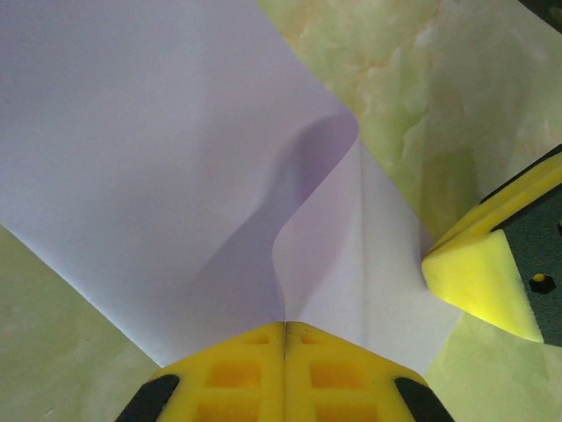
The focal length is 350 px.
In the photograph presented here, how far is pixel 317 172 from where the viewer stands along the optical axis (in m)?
0.119

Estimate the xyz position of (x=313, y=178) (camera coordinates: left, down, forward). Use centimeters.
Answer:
(-1.1, -1.1, 11.8)

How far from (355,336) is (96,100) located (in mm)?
109

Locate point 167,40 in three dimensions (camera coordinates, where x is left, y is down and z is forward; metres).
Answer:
(0.034, -0.050, 0.102)

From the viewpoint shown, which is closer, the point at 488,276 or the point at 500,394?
the point at 488,276

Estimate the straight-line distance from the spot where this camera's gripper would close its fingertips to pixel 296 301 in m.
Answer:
0.018

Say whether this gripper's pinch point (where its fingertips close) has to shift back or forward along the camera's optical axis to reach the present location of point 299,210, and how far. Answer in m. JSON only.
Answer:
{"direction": "forward", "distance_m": 0.020}

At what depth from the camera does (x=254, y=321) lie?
10.6cm

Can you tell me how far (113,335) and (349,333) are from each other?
0.244 feet

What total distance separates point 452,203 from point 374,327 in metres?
0.062

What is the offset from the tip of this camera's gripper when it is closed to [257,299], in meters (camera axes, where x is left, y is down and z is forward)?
(0.008, -0.002, 0.012)

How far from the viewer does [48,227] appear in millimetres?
87

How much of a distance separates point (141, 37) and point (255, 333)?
88 millimetres

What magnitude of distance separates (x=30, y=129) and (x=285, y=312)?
8.8 cm

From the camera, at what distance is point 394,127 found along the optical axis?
134 mm

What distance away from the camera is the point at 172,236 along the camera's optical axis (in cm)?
9.9

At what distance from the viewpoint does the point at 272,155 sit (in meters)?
0.113

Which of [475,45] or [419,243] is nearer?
[419,243]

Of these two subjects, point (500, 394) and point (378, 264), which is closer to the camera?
point (378, 264)

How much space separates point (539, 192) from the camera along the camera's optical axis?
101mm

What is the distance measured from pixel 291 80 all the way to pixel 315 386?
9.3 cm

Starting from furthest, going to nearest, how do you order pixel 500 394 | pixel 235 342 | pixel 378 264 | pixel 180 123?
pixel 500 394
pixel 378 264
pixel 180 123
pixel 235 342

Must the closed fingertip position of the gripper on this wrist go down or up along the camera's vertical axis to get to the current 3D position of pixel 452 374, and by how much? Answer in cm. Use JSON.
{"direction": "down", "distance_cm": 3.6}

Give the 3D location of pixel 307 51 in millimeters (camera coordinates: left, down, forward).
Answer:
(-9, -56, 121)

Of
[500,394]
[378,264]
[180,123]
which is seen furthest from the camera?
[500,394]

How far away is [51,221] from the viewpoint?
87 mm

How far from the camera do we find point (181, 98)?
0.335ft
